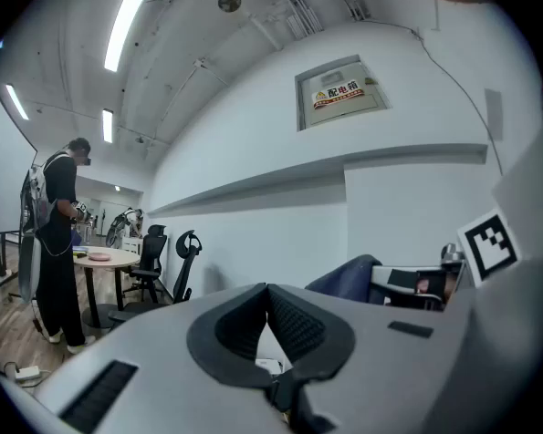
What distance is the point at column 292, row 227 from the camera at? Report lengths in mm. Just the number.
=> 764
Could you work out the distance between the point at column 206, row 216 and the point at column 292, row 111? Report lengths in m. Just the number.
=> 1.175
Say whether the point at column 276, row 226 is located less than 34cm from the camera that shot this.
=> no
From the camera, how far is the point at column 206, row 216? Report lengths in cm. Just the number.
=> 131.4
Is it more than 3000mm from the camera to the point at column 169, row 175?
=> no
